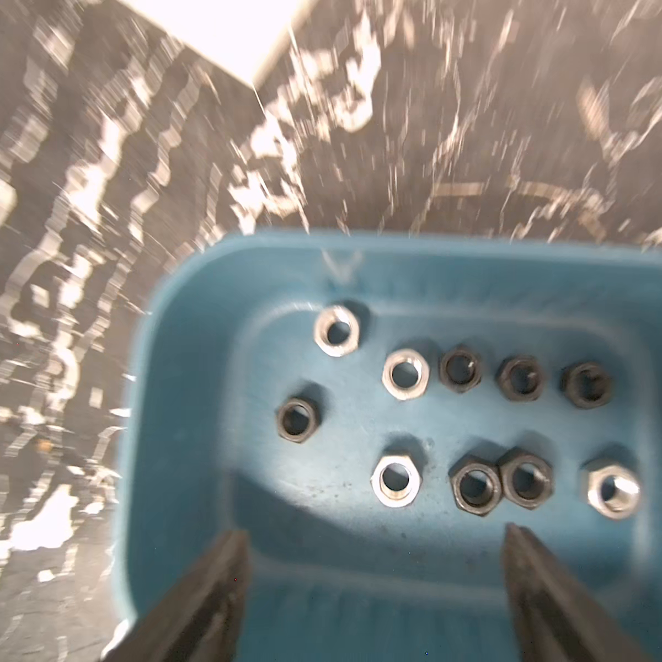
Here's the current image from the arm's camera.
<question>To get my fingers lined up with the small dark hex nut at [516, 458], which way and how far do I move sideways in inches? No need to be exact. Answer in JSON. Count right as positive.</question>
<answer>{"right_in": 3}</answer>
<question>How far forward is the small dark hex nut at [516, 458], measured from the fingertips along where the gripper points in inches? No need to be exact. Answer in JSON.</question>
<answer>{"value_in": 3}</answer>
